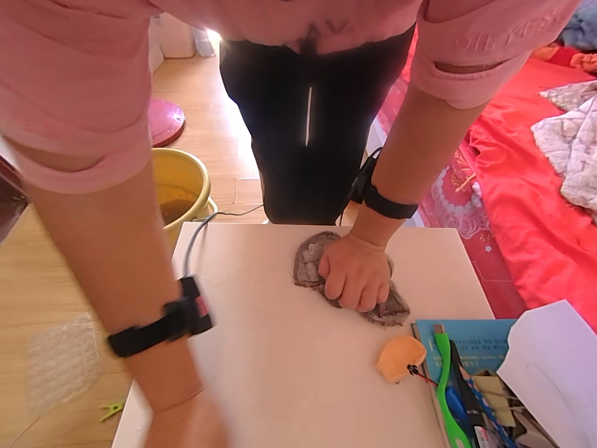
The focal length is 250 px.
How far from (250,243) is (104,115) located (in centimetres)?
30.3

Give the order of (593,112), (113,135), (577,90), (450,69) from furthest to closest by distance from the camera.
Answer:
(577,90)
(593,112)
(450,69)
(113,135)

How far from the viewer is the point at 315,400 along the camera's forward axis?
1.029 feet

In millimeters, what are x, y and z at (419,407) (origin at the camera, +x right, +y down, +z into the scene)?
(146, 222, 305)

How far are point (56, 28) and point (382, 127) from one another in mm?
970

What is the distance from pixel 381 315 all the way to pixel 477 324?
131 mm

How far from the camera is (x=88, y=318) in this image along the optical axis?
780mm

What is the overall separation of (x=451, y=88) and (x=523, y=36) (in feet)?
0.16

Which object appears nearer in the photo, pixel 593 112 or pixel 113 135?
pixel 113 135

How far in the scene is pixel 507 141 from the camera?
62.3 cm

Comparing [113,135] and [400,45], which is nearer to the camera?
[113,135]

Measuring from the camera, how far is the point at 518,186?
52.4 cm

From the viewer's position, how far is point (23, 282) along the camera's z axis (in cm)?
86.9

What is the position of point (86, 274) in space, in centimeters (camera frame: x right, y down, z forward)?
(-17.5, 4.2, 20.8)

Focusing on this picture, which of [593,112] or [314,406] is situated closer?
[314,406]

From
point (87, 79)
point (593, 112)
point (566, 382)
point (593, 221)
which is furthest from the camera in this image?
point (593, 112)

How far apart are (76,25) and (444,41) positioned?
9.82 inches

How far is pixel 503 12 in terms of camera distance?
0.17 m

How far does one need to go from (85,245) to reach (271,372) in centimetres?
25.5

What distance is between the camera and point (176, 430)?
0.23 m

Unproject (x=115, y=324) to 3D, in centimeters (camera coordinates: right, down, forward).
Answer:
(-15.8, 8.6, 21.8)

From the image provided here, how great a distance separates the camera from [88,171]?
7.11 inches

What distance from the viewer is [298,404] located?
1.018 feet
